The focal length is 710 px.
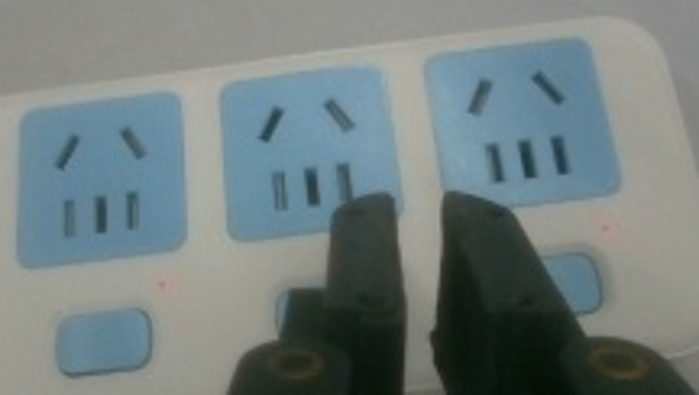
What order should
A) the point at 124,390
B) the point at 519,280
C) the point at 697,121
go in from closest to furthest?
the point at 519,280
the point at 124,390
the point at 697,121

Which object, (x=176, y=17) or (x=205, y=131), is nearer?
(x=205, y=131)

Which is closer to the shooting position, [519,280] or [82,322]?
[519,280]

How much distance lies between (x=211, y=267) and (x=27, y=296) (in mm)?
36

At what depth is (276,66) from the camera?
144mm

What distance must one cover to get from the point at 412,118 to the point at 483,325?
0.07m

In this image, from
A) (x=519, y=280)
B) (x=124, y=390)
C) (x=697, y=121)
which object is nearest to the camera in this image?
(x=519, y=280)

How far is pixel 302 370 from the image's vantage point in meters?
0.07

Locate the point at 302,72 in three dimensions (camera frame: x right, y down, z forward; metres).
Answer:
(-0.009, -0.025, 0.143)

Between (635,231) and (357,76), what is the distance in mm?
61

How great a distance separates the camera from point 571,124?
0.14m

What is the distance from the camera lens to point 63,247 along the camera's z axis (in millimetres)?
136

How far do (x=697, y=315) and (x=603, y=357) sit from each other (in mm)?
67

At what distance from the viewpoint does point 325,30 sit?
181 mm

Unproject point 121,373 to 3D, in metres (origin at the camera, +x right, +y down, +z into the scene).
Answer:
(-0.042, 0.032, 0.128)

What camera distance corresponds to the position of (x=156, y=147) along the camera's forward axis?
0.14 meters

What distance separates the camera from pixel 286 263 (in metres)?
0.13

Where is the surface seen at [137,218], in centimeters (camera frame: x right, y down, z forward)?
(-4.1, 0.4, 13.7)

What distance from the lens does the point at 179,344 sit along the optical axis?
5.08 inches

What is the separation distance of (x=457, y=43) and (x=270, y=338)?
0.07m

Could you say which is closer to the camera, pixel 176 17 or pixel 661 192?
pixel 661 192

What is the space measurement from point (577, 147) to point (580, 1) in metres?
0.06

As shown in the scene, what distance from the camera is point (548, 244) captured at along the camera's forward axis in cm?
13.0
